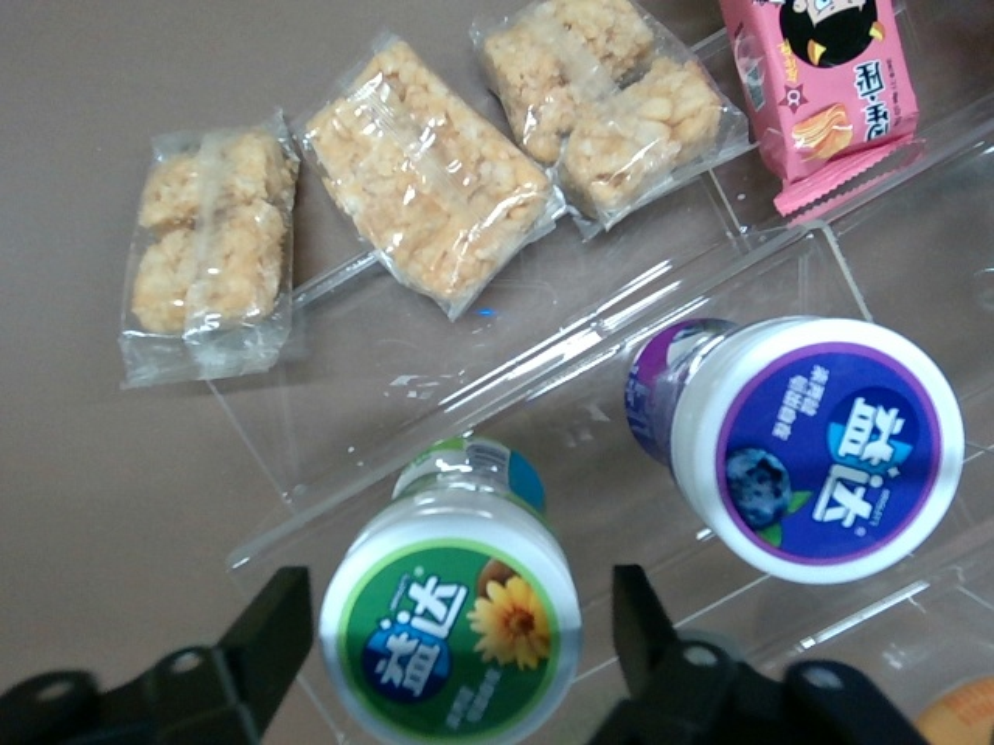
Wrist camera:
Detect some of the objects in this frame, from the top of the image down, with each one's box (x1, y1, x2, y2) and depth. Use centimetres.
- pink snack package: [721, 0, 918, 216]; 21.2 cm
- clear plastic tray: [214, 0, 994, 742]; 28.7 cm
- wrapped rice snack: [472, 0, 749, 237]; 22.6 cm
- wrapped rice snack: [298, 37, 564, 320]; 24.1 cm
- wrapped rice snack: [120, 115, 298, 386]; 23.7 cm

